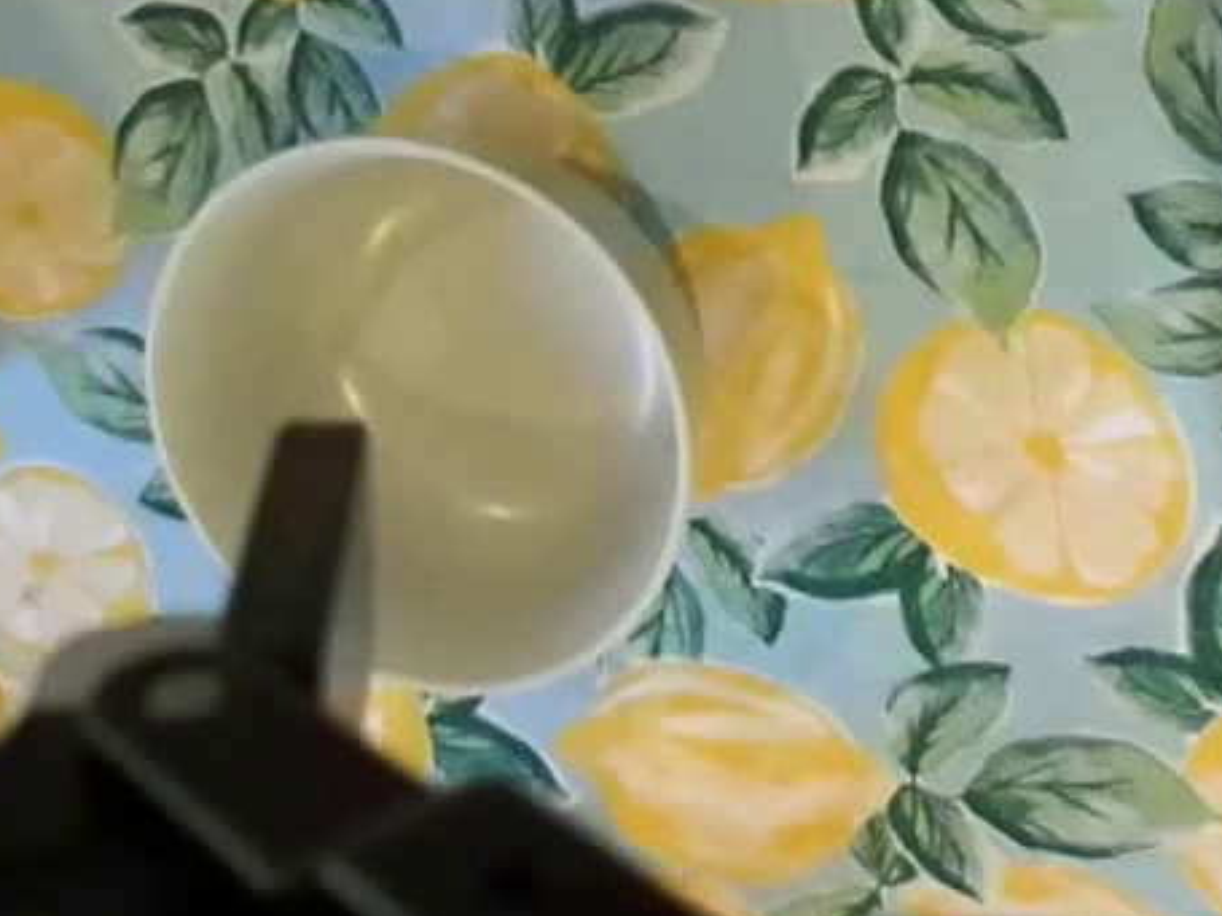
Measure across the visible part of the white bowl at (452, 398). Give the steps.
Physical size ~ 14.2 cm
Opposite edges: (190, 229), (662, 576)
Apparent size = sqrt((662 - 190)**2 + (576 - 229)**2) = 586 px
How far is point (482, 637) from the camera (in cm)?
50.2
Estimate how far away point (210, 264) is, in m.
0.490
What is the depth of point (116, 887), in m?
0.112
